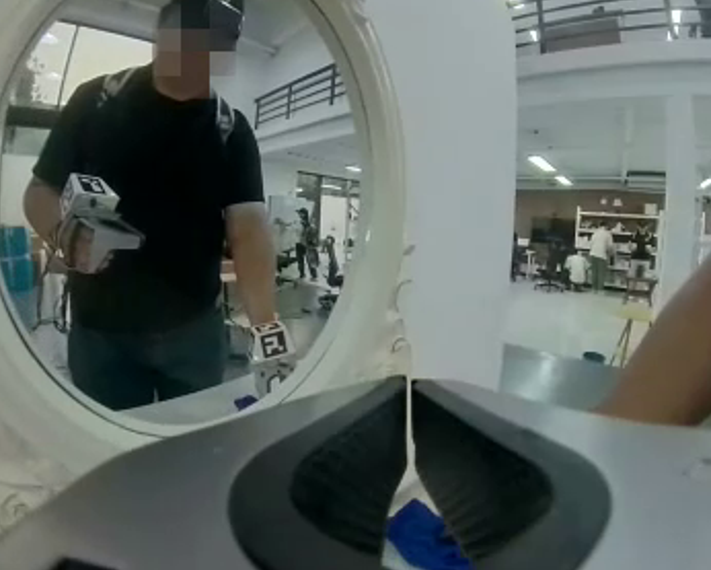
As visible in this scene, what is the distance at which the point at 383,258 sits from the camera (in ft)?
1.60

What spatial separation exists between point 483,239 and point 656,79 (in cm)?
262.2

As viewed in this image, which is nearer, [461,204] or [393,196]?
[393,196]

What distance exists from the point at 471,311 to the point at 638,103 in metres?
2.86

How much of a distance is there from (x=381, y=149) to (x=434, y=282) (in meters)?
0.30

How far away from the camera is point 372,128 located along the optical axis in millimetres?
432

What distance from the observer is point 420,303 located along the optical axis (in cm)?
58.7

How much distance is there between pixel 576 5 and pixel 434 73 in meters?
3.22

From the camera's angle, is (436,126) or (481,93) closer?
(436,126)

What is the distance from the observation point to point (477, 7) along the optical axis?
2.025 ft

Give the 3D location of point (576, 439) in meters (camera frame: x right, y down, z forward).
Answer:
(0.050, 0.039, 0.061)

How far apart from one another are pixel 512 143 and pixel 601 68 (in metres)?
2.15

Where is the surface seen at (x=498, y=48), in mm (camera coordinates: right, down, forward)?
(457, -769, 760)

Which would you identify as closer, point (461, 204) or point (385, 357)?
point (385, 357)

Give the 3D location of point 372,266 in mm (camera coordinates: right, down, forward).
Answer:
(27, -29, 488)

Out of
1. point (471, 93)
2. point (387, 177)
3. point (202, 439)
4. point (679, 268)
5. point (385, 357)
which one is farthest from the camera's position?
point (679, 268)

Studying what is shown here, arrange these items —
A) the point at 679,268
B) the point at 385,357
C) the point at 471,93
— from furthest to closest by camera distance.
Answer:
the point at 679,268, the point at 471,93, the point at 385,357

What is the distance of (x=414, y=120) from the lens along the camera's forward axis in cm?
47.9

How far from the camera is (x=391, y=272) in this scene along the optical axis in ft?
1.63

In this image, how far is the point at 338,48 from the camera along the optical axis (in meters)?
0.37

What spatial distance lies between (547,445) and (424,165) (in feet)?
1.76

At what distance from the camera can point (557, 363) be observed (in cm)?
256.0

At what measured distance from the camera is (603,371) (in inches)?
88.78
